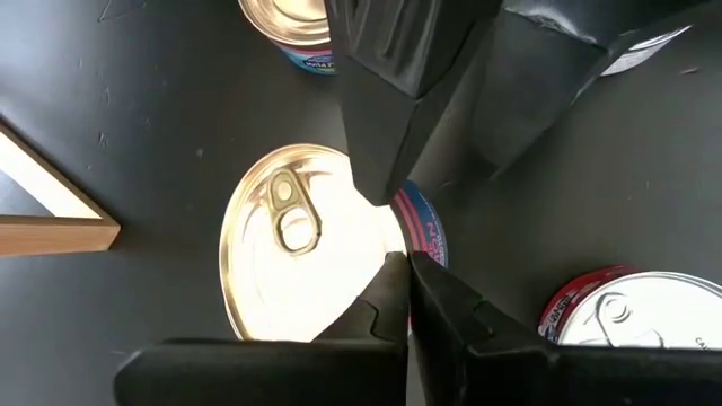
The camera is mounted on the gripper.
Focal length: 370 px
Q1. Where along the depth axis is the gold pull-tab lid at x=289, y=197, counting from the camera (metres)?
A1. I'd say 0.114 metres.

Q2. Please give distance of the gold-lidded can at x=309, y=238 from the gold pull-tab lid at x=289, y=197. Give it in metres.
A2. Looks like 0.014 metres.

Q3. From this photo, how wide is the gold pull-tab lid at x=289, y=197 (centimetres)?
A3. I'd estimate 1.4 centimetres.

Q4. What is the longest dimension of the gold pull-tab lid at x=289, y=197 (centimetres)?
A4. It measures roughly 2.7 centimetres.

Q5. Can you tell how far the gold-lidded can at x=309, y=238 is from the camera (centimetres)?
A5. Depth: 11.2 centimetres.

